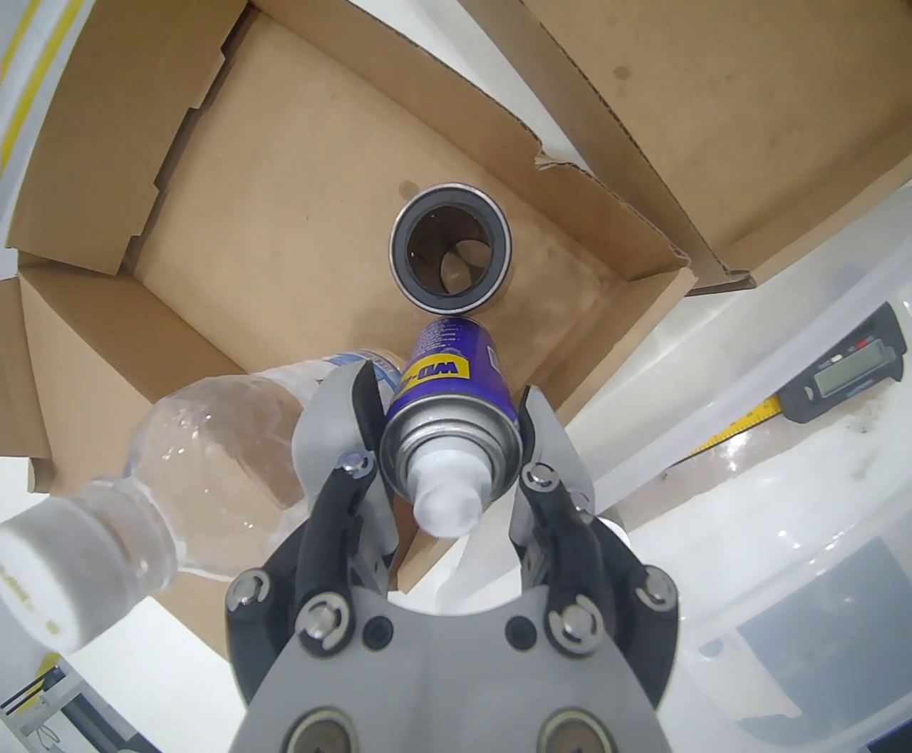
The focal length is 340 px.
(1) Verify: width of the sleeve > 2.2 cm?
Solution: yep
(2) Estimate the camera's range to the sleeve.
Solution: 13.3 cm
